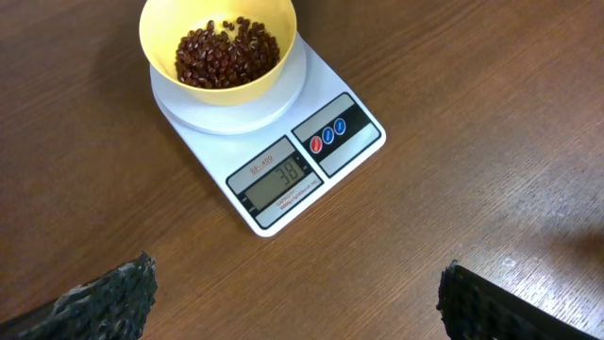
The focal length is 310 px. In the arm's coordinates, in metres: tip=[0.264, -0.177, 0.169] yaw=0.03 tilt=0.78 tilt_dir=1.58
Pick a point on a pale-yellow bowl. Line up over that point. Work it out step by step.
Pale-yellow bowl: pixel (171, 17)
Where the gripper would land: (296, 274)
Error right in the picture ≈ -0.109 m
Error up in the picture ≈ 0.203 m
Picture right, in the arm's axes = (cos(yaw), sin(yaw)) = (cos(0.03), sin(0.03)) = (1.000, 0.030)
Picture up, in the arm's axes = (-sin(yaw), cos(yaw)) = (-0.030, 1.000)
Move = error right * picture right + error up * picture up = -0.109 * (1.000, 0.030) + 0.203 * (-0.030, 1.000) = (-0.115, 0.200) m
Goal = tip + move = (0.264, -0.177) + (-0.115, 0.200) = (0.149, 0.023) m
Distance to move = sqrt((-0.115)^2 + 0.200^2) = 0.231 m
Lined up already (within 0.02 m)? 0.231 >= 0.02, so no
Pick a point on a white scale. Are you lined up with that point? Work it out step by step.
White scale: pixel (277, 146)
Where the gripper would land: (296, 274)
Error right in the picture ≈ -0.018 m
Error up in the picture ≈ 0.109 m
Picture right, in the arm's axes = (cos(yaw), sin(yaw)) = (cos(0.03), sin(0.03)) = (1.000, 0.030)
Picture up, in the arm's axes = (-sin(yaw), cos(yaw)) = (-0.030, 1.000)
Move = error right * picture right + error up * picture up = -0.018 * (1.000, 0.030) + 0.109 * (-0.030, 1.000) = (-0.021, 0.108) m
Goal = tip + move = (0.264, -0.177) + (-0.021, 0.108) = (0.243, -0.069) m
Distance to move = sqrt((-0.021)^2 + 0.108^2) = 0.110 m
Lined up (within 0.02 m)? 0.110 >= 0.02, so no
